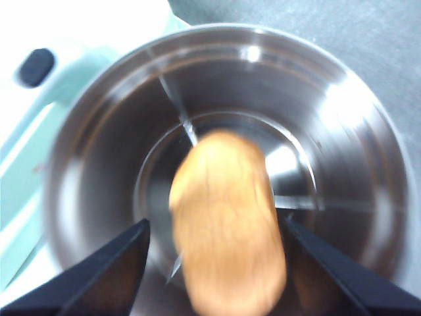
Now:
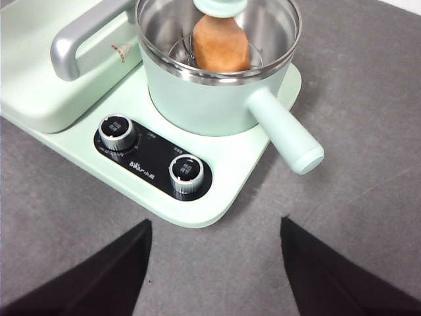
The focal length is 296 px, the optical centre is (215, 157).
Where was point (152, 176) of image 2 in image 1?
out of view
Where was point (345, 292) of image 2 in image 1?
on the gripper
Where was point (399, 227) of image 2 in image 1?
out of view
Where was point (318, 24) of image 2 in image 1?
out of view
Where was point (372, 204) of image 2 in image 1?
out of view
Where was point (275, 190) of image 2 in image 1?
out of view
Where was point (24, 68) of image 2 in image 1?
out of view
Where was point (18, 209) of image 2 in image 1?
out of view
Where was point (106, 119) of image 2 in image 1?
out of view
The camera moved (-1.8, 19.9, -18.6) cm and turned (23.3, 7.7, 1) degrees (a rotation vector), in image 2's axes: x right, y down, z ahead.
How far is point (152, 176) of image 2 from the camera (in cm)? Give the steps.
In image 1: out of view, so can't triangulate
Depth by eye ≈ 29.4 cm
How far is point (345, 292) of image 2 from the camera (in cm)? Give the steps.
In image 1: it moves with the camera, so can't triangulate
Depth by eye ≈ 7.2 cm
